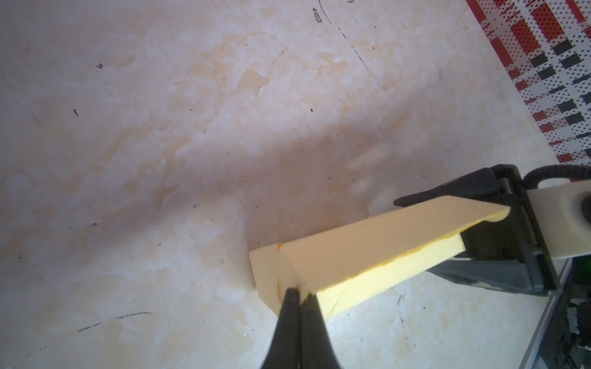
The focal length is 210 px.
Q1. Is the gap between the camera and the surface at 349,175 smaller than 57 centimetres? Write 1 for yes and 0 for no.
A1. 1

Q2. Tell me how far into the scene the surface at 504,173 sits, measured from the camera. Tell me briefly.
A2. The depth is 18.2 centimetres.

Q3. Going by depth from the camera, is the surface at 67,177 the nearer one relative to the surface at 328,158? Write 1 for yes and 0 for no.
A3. 1

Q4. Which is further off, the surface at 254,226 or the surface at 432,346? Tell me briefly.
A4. The surface at 432,346, by depth.

